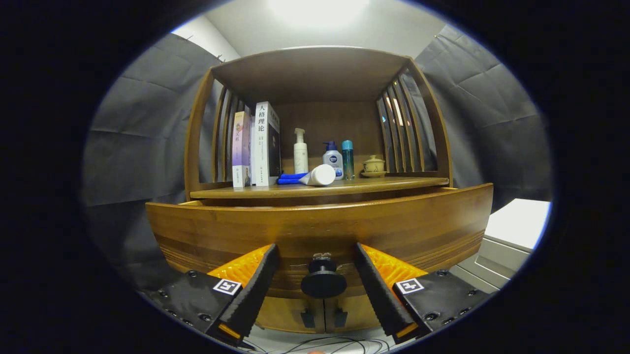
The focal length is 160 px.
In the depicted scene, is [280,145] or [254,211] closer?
[254,211]

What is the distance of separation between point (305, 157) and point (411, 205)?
0.40 metres

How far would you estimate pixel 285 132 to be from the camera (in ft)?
1.92

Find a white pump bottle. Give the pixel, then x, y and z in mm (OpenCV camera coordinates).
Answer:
(300, 152), at (-59, -111, 490)

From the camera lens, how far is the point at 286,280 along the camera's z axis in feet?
0.48

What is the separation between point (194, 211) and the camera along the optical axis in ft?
0.46

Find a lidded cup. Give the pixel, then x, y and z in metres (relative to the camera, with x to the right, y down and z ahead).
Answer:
(373, 166), at (0.173, -0.063, 0.491)

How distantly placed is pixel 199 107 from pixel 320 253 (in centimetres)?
41.8

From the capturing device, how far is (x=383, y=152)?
0.58 metres

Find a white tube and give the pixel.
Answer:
[319, 175]

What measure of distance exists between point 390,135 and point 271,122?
0.42m

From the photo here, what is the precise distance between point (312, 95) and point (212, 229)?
58.9cm

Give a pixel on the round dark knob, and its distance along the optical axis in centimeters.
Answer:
(323, 283), 10.1 centimeters

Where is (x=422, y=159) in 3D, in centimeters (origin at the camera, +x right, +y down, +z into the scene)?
(26.3, -7.3, 35.1)

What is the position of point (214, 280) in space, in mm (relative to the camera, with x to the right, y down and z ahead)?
(-61, 65, 62)

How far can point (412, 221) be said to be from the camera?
14.6 cm

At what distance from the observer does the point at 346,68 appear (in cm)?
34.8

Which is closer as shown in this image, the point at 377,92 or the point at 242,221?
the point at 242,221

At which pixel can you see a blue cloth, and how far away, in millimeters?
(290, 177), 432 millimeters

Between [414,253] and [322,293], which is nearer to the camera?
[322,293]

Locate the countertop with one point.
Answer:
(393,183)

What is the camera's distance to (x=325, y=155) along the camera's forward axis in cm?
48.7

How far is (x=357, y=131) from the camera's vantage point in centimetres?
58.7
